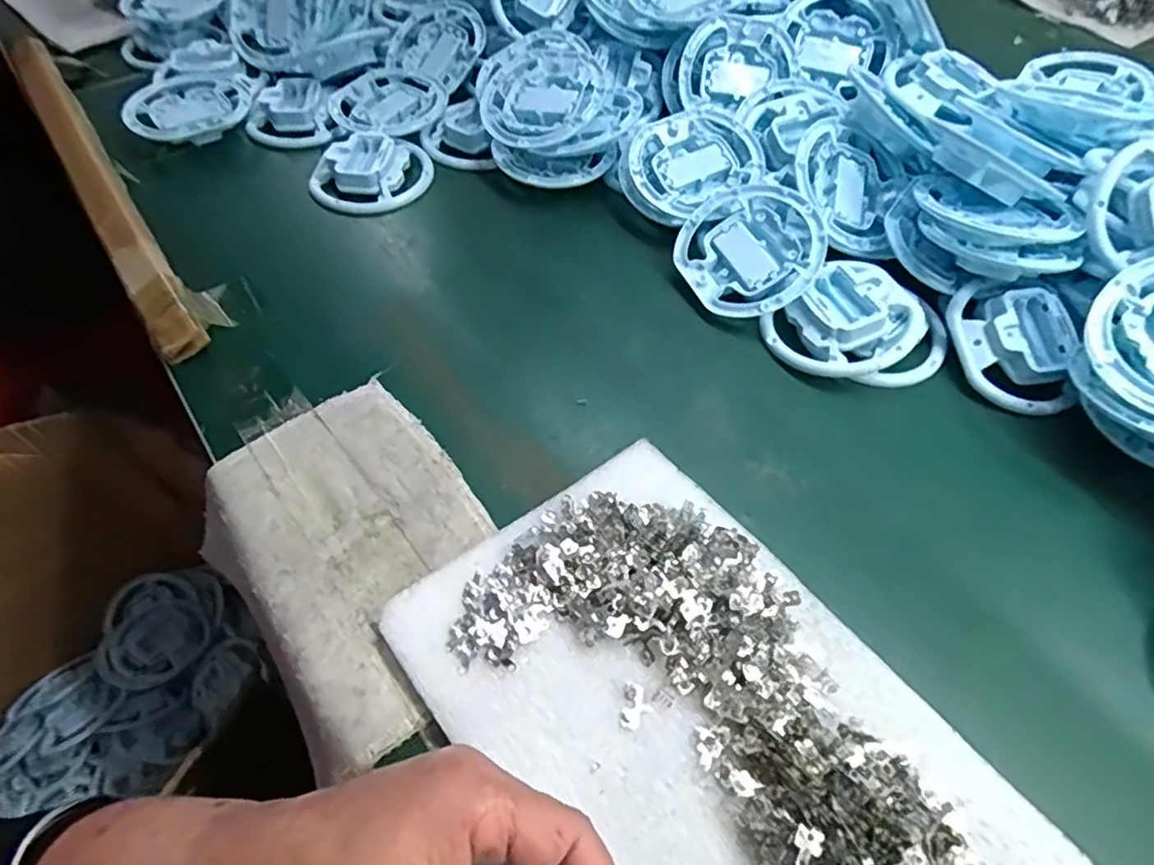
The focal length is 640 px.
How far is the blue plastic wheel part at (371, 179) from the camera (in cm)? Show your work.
Opposite edges: (310, 176), (434, 175)
Actual span: about 10.6 cm
Span in the image = sqrt((434 - 310)^2 + (176 - 175)^2) = 124 px
Depth = focal length * actual span / span in the image = 640 * 10.6 / 124 = 54.7 cm
